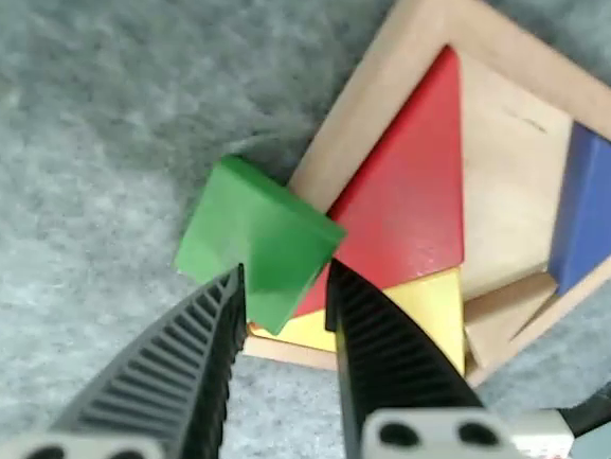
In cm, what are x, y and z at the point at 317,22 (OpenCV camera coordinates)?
(0.2, -4.4, 10.1)

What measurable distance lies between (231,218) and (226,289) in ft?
0.064

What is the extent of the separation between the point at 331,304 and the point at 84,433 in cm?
6.1

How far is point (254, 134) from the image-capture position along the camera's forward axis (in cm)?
11.5

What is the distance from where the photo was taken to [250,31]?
0.100 meters

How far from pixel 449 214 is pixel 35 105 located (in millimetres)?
106

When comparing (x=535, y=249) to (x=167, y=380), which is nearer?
(x=167, y=380)

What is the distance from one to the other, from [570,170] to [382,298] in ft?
0.241

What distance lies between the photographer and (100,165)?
0.376 feet

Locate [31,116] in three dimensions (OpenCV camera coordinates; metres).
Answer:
(-0.060, -0.025, 0.104)

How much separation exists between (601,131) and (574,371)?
0.449ft

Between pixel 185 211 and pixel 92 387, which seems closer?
pixel 92 387

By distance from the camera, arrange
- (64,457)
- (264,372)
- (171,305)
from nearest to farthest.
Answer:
(64,457), (171,305), (264,372)

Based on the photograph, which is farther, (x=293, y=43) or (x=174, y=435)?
(x=293, y=43)

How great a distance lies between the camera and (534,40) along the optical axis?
106mm

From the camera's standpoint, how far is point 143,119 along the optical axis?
0.356 ft

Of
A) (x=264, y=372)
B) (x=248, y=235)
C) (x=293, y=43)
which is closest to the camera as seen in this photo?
(x=293, y=43)

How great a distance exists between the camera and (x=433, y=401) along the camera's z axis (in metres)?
0.078

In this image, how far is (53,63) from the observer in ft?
0.320

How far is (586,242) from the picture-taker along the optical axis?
153 millimetres

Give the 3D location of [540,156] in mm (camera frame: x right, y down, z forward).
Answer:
(65, -20, 134)

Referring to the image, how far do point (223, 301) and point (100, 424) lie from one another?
37mm

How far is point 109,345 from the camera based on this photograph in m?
0.158
